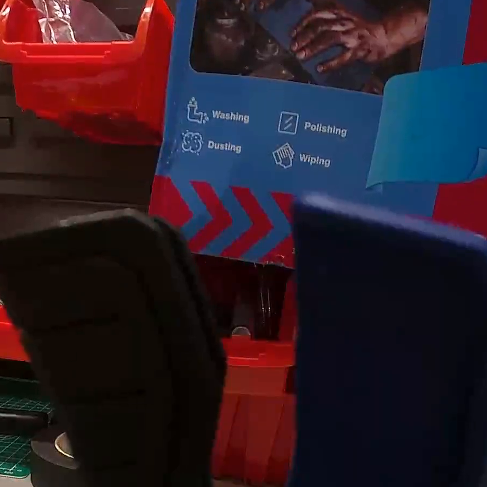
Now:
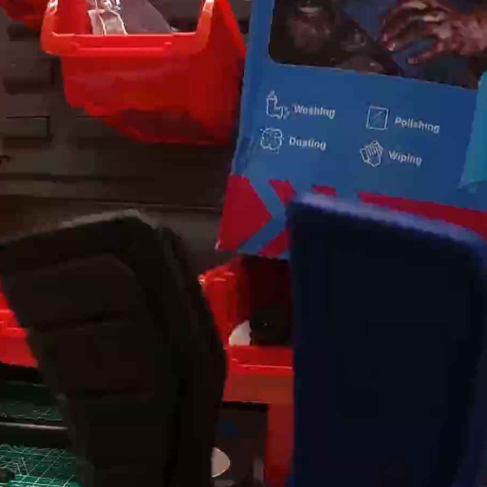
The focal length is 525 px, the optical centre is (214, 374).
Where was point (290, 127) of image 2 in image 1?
[209, 132]
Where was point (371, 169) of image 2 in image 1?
[282, 171]
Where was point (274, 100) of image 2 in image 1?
[195, 106]
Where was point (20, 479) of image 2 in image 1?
out of view
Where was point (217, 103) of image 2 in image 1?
[161, 107]
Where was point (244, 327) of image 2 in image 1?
hidden
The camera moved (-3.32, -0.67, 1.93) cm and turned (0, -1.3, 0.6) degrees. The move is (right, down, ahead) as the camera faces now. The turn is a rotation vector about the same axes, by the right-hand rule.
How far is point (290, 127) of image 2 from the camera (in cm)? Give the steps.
In image 1: (209, 132)
Lens distortion: too large to triangulate
Estimated depth: about 23.6 cm
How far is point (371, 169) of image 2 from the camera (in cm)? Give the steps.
In image 1: (282, 171)
Lens distortion: too large to triangulate
Estimated depth: about 23.4 cm
